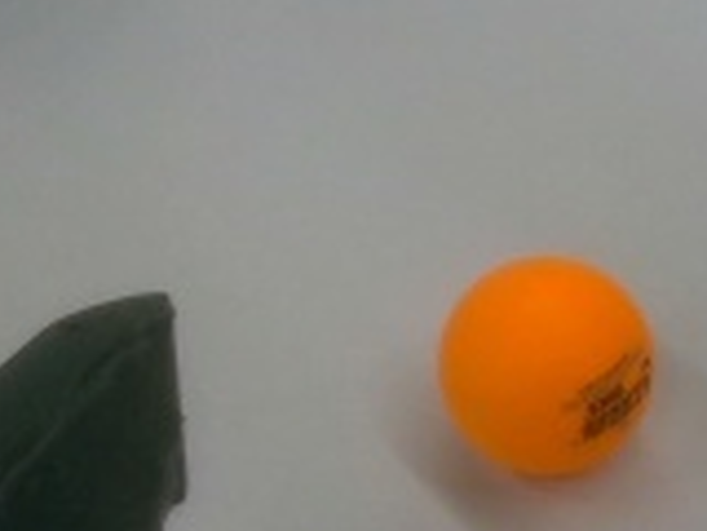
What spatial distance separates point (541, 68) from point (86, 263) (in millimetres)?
133

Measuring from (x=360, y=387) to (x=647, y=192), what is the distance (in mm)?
90

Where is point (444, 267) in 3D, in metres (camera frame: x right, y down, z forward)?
(0.022, 0.001, 0.225)

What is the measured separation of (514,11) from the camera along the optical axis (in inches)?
11.33

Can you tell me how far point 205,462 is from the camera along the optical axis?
0.197 metres

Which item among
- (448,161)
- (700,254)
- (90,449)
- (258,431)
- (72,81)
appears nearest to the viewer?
(90,449)

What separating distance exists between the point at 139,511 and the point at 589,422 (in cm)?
9.4

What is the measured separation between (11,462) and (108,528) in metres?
0.015

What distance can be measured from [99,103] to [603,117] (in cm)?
13.7

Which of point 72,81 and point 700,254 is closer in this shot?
point 700,254

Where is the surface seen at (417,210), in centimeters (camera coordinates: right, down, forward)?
(1.6, -1.4, 23.7)

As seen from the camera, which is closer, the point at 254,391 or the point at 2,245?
the point at 254,391

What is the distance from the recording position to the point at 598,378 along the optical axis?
158 millimetres

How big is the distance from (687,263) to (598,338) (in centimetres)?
7.1

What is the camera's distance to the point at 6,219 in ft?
0.805

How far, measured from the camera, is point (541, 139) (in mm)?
250

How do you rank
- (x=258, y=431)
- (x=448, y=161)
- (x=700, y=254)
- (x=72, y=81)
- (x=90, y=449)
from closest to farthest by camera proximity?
(x=90, y=449) → (x=258, y=431) → (x=700, y=254) → (x=448, y=161) → (x=72, y=81)

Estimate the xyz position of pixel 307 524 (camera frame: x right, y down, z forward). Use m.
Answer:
(-0.008, 0.050, 0.186)

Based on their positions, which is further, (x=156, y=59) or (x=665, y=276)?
(x=156, y=59)

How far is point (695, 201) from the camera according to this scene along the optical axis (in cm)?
23.2

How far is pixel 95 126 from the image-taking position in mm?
266

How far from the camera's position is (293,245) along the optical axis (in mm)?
232

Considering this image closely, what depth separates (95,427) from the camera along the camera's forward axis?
7.9cm
